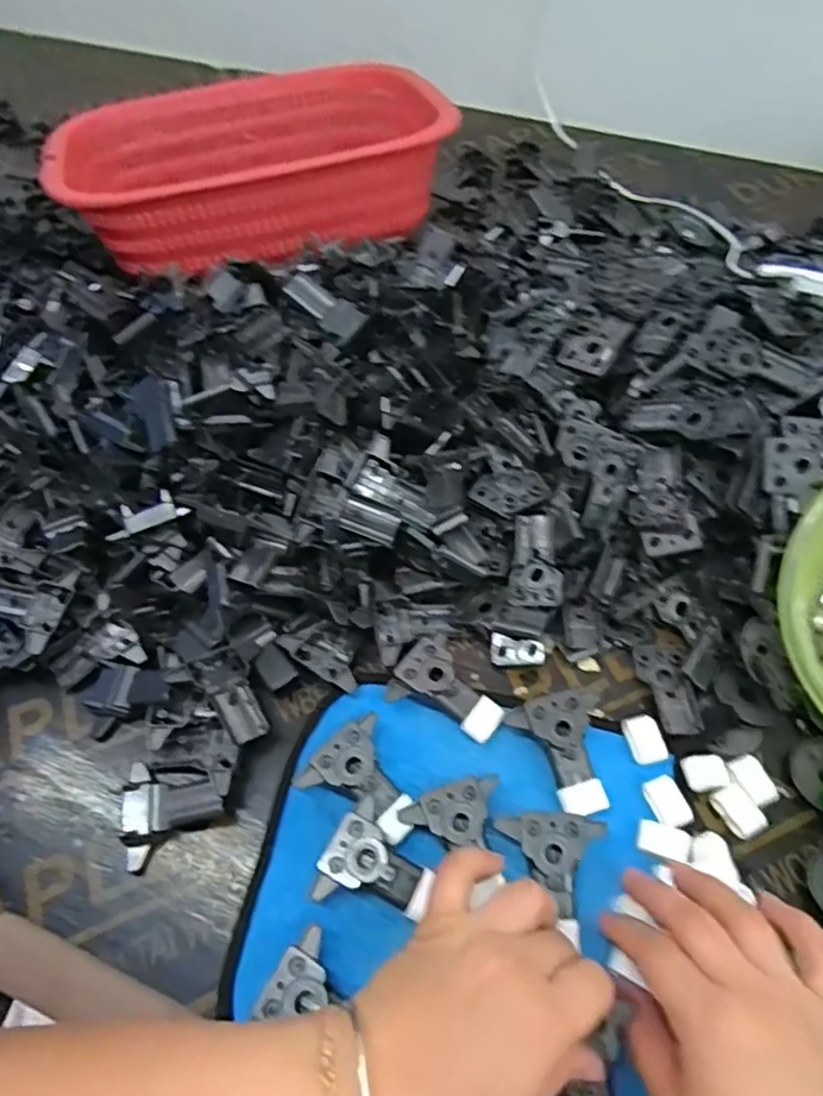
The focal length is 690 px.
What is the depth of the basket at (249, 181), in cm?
63.3
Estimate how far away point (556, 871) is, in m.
0.356
